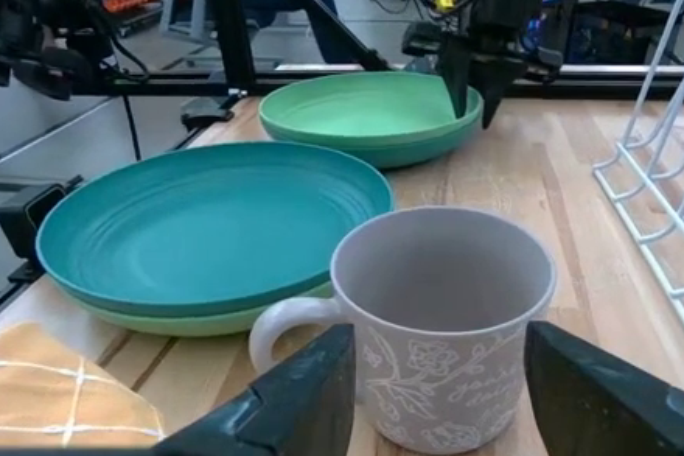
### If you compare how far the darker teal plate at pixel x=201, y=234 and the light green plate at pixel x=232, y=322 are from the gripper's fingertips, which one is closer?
the light green plate

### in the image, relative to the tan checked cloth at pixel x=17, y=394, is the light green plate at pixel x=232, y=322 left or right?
right

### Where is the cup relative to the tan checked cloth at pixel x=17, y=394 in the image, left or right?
right

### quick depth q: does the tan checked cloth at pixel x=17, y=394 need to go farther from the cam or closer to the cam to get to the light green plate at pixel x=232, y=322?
farther

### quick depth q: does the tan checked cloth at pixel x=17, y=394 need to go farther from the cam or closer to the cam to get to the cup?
farther

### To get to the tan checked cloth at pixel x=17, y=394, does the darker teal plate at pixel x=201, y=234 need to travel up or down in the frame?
down

